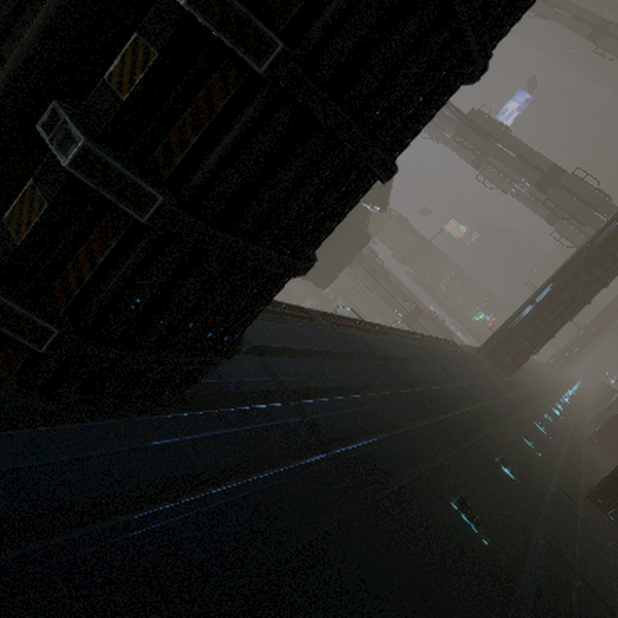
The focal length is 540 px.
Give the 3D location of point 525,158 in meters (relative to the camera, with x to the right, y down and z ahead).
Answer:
(16.45, -11.65, 40.60)

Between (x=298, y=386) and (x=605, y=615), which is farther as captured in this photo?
(x=605, y=615)

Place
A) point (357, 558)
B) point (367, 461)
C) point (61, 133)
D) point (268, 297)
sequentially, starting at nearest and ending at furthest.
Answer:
point (61, 133) < point (268, 297) < point (357, 558) < point (367, 461)

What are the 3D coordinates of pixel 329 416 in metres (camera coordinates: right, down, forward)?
(0.31, 1.66, 8.78)

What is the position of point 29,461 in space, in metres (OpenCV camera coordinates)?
(-2.10, 1.12, 4.07)

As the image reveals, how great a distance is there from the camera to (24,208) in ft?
12.6

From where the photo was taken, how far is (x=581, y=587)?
11459 millimetres

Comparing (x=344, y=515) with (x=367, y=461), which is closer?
(x=344, y=515)

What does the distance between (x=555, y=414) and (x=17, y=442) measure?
120ft

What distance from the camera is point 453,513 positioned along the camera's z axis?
1002 centimetres

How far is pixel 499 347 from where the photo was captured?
100ft

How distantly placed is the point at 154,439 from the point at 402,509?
479 centimetres

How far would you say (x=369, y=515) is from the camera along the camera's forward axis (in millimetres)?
7746

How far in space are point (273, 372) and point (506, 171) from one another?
49.2 metres

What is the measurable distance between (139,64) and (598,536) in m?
17.2

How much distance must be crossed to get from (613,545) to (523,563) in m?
7.34

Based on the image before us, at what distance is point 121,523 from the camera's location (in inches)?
168

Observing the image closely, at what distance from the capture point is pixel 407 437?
10719 millimetres

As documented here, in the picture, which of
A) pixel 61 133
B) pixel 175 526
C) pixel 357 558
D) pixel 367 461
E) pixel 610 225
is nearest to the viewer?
pixel 61 133

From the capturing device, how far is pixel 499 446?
16967 millimetres

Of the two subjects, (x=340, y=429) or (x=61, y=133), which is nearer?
(x=61, y=133)

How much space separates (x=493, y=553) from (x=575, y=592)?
280 centimetres

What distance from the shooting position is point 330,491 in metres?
7.00
